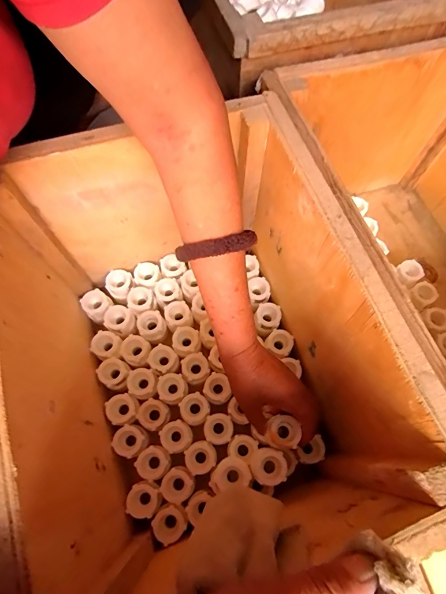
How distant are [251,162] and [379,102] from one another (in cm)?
21.1

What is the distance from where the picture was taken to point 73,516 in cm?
25.7

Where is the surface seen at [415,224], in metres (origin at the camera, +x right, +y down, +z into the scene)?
(0.353, -0.130, 0.605)

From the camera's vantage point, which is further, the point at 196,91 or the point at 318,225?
the point at 318,225

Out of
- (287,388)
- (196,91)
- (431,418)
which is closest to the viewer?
(431,418)

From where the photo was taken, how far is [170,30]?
0.22 meters

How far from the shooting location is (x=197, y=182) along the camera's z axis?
276 mm

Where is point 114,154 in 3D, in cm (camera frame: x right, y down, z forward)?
(-10.4, -13.6, 33.3)

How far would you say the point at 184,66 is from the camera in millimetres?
232

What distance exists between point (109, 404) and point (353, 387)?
0.30 meters

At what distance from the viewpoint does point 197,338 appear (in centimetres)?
46.0

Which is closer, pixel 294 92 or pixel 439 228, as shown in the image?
pixel 294 92

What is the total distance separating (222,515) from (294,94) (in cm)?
41.0

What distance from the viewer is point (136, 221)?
1.390ft

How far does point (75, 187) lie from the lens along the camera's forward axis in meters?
0.35

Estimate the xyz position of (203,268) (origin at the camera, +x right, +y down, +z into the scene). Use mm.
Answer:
(-18, -26, 316)

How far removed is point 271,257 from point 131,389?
0.844 ft

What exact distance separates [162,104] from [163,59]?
2.7 cm

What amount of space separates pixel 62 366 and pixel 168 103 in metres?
0.26

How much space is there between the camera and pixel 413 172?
605mm

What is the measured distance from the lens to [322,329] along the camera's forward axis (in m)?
0.36

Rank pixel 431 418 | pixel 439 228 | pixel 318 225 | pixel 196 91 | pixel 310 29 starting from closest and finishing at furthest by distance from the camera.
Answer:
pixel 431 418 < pixel 196 91 < pixel 318 225 < pixel 310 29 < pixel 439 228

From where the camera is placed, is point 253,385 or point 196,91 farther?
point 253,385
